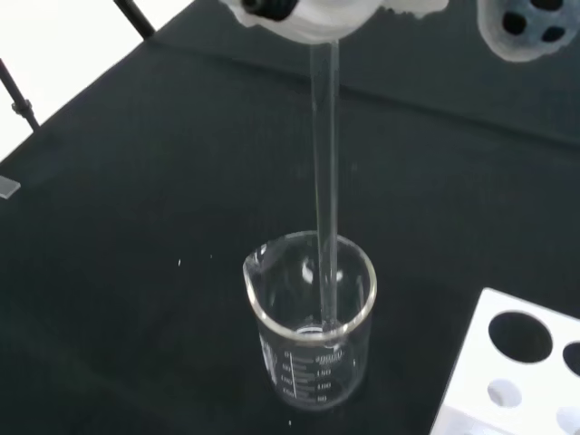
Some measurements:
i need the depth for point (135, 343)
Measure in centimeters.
Looks like 38.0 cm.
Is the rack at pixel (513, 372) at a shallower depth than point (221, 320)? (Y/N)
Y
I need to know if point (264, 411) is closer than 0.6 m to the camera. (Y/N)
Y
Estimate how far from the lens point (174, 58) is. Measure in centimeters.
It's roughly 61.0 cm from the lens.
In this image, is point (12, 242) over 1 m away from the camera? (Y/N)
N
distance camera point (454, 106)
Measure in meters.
Estimated at 0.530 m.
